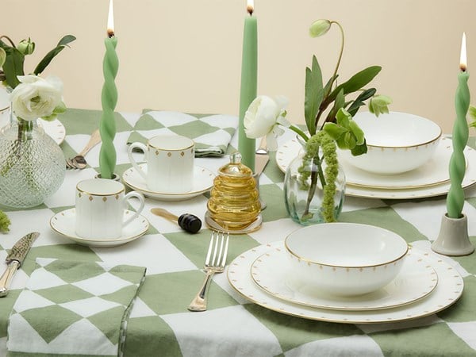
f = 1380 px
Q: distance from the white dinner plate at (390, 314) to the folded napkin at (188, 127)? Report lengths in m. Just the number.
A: 0.73
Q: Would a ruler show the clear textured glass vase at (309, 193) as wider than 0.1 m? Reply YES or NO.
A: NO
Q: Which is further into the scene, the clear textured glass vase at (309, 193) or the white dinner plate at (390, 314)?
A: clear textured glass vase
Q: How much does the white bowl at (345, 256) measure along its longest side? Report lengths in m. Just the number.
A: 0.13
